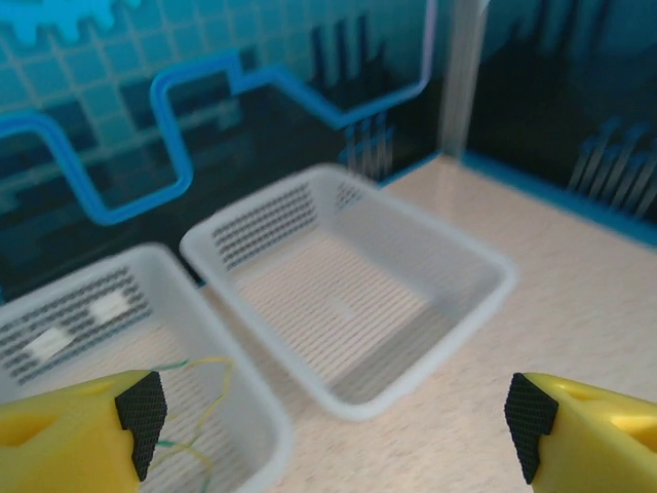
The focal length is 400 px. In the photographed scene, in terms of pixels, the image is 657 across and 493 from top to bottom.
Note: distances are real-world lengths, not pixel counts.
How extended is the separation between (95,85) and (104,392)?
440 millimetres

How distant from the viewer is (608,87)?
0.591 m

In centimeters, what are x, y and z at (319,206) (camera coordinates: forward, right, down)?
(64.2, -1.4, -6.2)

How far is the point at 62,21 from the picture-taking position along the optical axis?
37.5 cm

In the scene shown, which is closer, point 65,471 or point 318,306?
point 65,471

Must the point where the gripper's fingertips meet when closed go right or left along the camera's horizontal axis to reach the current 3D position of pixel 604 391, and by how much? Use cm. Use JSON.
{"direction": "right", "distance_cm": 5.3}

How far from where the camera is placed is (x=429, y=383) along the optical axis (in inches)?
17.89

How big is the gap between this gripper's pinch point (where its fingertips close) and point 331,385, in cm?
38.4

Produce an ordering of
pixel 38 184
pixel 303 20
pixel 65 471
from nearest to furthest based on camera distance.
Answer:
pixel 65 471 → pixel 38 184 → pixel 303 20

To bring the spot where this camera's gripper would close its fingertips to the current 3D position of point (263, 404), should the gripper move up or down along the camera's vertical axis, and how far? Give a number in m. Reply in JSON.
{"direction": "down", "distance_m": 0.100}

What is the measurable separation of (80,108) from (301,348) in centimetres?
36.4

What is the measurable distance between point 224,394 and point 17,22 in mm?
400

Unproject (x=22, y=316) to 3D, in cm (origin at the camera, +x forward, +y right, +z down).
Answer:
(45.5, -35.3, 8.2)

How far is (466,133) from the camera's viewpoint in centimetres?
82.3

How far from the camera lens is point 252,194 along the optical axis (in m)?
0.607

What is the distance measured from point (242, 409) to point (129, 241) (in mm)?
278

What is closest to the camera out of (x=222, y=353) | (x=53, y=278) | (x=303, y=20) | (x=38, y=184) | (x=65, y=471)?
(x=65, y=471)

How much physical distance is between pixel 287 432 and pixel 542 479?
273mm

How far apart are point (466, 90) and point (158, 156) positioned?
1.891ft

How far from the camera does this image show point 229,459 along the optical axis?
403mm

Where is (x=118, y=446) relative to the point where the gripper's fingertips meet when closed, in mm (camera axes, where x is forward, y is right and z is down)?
(-16, -42, 5)

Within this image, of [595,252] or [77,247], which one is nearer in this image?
[77,247]

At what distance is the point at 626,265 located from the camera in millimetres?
564

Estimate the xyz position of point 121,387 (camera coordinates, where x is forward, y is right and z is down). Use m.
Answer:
(0.080, -0.042, 0.029)

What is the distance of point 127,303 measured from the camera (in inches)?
20.37

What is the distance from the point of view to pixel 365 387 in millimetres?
451
